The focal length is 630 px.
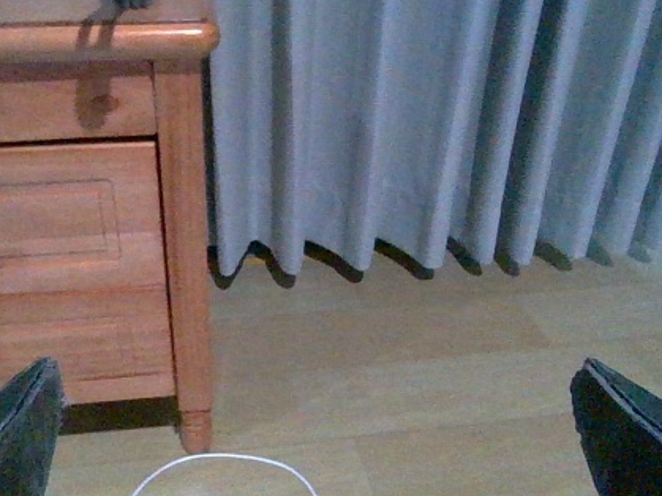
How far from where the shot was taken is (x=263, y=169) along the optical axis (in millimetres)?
911

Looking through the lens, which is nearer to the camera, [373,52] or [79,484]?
[79,484]

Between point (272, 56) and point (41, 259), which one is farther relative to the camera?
point (272, 56)

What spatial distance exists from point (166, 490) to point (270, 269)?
0.483m

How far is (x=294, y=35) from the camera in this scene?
81.1 cm

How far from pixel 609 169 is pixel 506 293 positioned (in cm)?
25.3

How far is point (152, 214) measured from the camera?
0.548m

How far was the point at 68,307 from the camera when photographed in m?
0.575

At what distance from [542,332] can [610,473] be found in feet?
3.209

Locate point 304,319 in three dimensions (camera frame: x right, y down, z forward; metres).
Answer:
(-0.045, 0.115, 1.014)

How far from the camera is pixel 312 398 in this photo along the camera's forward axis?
867 mm

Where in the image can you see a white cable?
[229,455]

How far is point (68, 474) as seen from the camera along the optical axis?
71.6cm

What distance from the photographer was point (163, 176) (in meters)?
0.527

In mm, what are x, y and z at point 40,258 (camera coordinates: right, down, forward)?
(-262, 9, 543)

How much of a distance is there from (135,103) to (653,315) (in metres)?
0.926

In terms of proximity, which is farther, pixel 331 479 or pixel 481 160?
pixel 481 160

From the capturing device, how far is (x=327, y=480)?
75.3cm
